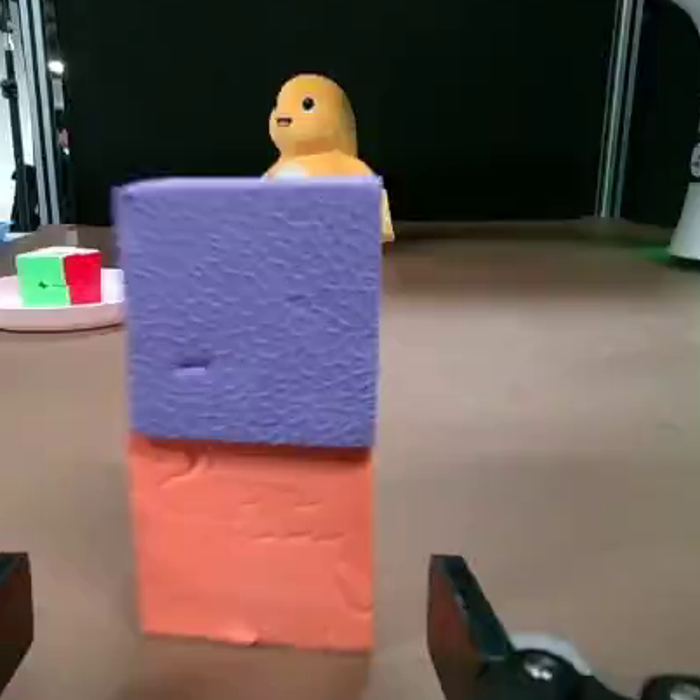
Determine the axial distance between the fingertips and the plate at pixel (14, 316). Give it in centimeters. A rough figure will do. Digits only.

36

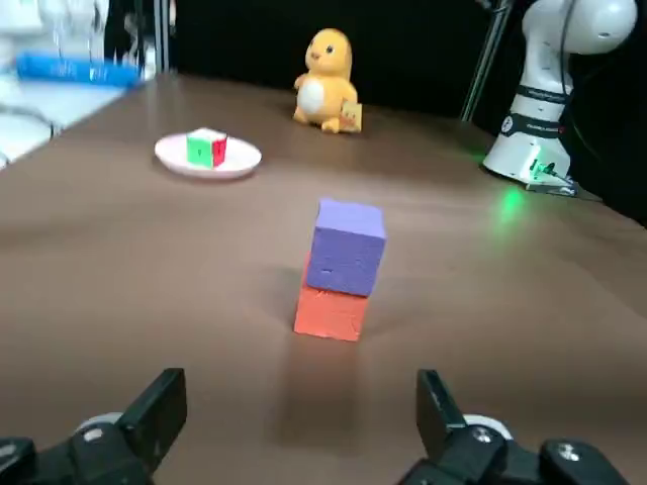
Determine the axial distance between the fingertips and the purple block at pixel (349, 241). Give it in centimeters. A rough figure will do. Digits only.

18

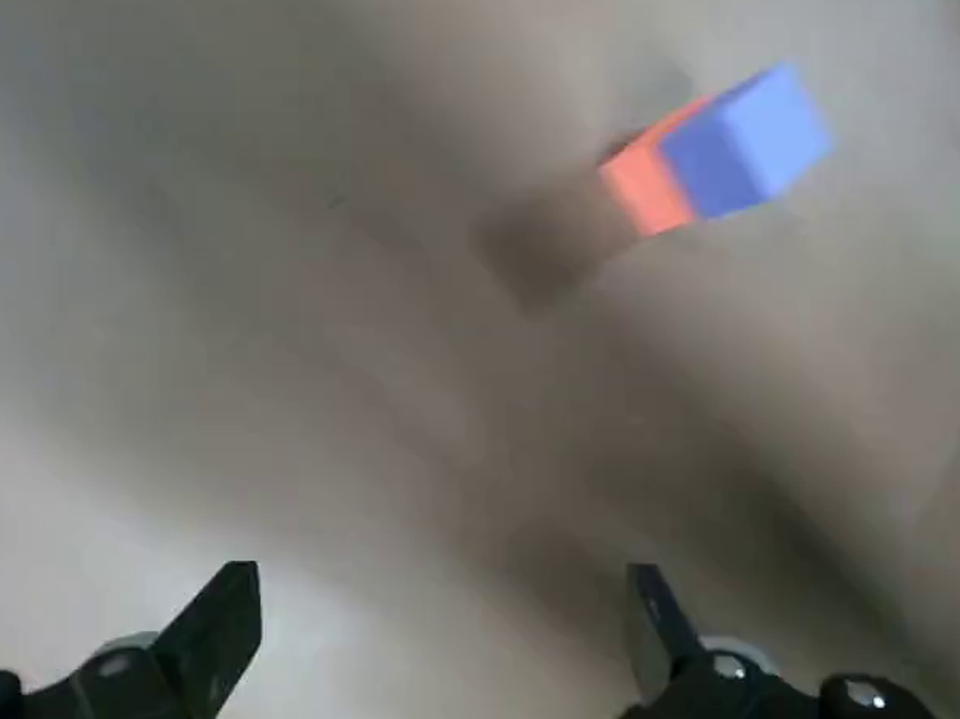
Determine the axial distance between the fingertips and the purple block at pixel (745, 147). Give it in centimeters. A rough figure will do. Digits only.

22

